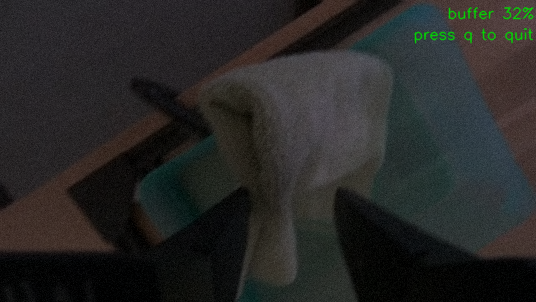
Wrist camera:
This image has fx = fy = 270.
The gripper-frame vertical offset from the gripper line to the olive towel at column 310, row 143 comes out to 0.02 m up.
